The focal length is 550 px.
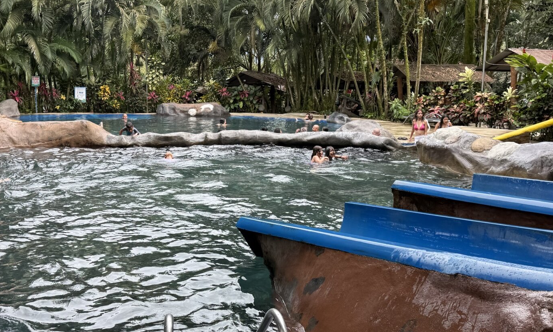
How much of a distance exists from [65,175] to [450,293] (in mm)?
9207

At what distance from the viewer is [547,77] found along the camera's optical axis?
41.7 ft

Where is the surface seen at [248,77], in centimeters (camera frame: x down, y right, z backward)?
(-482, -151, -2975)

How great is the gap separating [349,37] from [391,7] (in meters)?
3.12

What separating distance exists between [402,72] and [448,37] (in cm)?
938

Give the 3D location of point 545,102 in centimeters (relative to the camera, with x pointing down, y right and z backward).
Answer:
(-147, 622, -1302)

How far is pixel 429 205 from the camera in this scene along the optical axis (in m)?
6.13

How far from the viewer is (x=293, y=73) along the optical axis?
94.4ft

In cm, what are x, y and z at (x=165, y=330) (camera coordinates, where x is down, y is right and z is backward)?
(69, -47, -231)

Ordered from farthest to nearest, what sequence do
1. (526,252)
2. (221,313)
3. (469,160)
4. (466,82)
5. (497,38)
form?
1. (497,38)
2. (466,82)
3. (469,160)
4. (221,313)
5. (526,252)

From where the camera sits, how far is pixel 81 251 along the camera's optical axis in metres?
6.14

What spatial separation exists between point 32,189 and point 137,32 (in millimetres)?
17760

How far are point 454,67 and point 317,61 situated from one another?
266 inches

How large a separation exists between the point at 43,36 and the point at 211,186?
64.8 ft

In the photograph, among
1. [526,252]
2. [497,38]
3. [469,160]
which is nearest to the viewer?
[526,252]

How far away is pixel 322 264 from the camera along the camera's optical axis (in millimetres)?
4090

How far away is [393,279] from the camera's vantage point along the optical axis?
3.48 meters

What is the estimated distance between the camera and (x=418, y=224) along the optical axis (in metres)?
4.55

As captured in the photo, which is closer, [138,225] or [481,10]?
[138,225]

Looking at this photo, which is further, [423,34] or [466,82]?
[423,34]

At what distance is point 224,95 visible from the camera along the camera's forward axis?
99.5 feet

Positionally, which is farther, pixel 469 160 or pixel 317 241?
pixel 469 160

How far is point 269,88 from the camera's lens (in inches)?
1204
